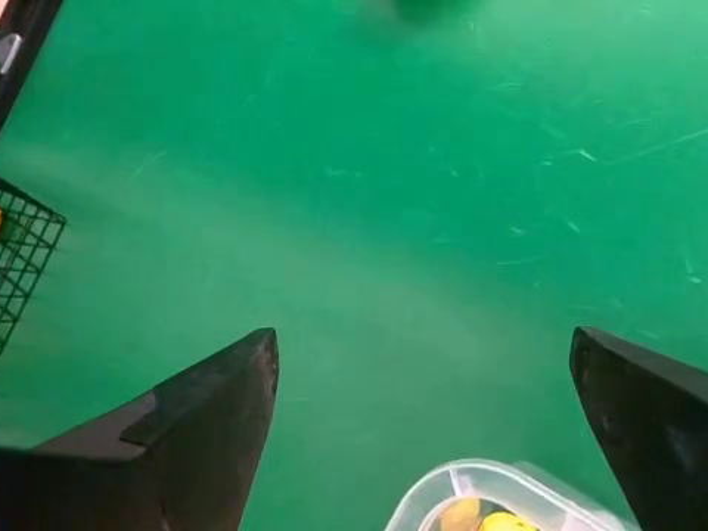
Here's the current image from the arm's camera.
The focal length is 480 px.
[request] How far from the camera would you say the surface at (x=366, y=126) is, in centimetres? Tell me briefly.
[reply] Measured from the camera, the surface at (x=366, y=126) is 39.2 cm away.
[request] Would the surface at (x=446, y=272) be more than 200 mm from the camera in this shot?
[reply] yes
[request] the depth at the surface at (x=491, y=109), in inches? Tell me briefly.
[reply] Relative to the camera, the surface at (x=491, y=109) sits at a depth of 13.7 in.
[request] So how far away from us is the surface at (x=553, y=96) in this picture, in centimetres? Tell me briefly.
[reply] In this image, the depth of the surface at (x=553, y=96) is roughly 32.9 cm.
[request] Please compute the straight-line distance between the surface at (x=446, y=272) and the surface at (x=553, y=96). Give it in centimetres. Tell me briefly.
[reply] Between the surface at (x=446, y=272) and the surface at (x=553, y=96), the distance is 14.6 cm.
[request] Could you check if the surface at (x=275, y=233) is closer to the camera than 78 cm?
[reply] yes
